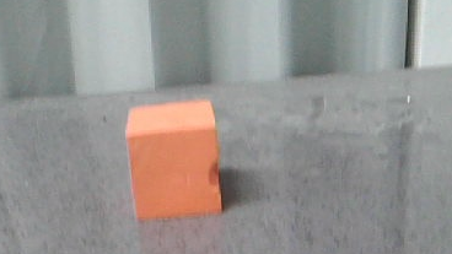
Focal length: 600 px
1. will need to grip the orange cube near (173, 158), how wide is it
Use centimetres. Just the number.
6
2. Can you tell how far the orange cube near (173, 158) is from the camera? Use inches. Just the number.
16
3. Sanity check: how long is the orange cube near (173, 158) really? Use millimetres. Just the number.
83
